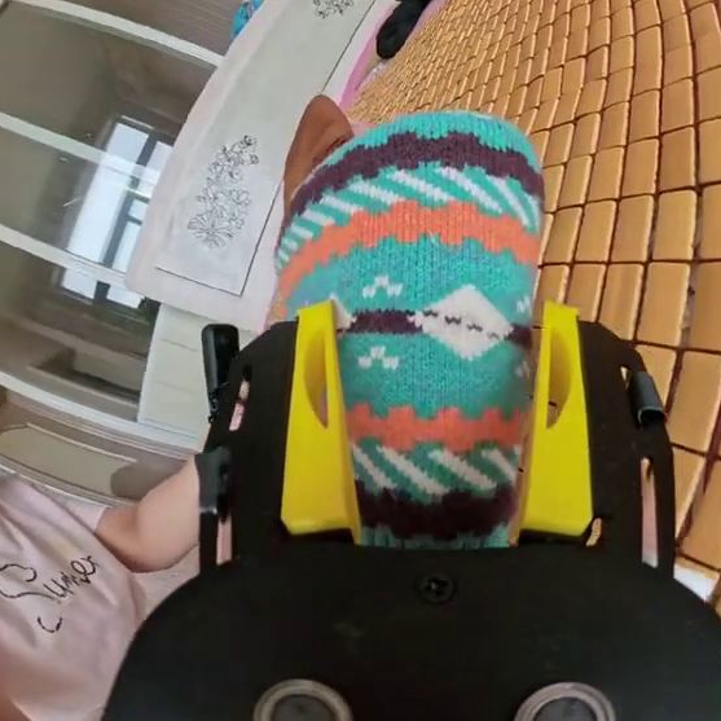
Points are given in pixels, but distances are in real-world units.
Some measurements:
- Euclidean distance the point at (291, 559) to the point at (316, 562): 0.4 centimetres
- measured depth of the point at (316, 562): 5.5 centimetres
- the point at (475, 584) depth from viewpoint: 4.8 centimetres
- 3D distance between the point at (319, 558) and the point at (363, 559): 0.7 centimetres
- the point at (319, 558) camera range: 5.6 centimetres
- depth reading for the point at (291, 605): 5.0 centimetres
